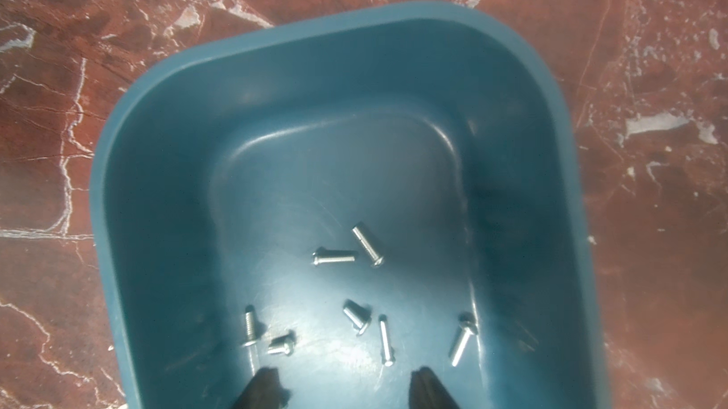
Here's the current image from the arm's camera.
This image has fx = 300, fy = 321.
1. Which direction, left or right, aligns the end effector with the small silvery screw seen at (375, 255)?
right
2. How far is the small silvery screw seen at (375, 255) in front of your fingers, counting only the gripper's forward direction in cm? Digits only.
7.5
